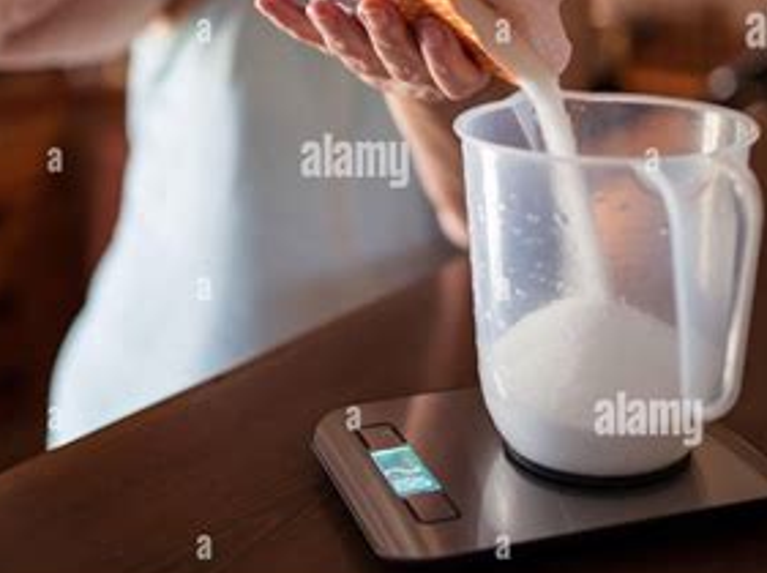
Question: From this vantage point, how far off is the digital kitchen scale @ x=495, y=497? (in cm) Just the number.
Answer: 83.5

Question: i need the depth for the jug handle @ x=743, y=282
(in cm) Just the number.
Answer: 80.8

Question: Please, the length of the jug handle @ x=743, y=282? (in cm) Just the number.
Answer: 10.3

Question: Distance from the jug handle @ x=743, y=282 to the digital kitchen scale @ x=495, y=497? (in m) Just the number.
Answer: 0.145

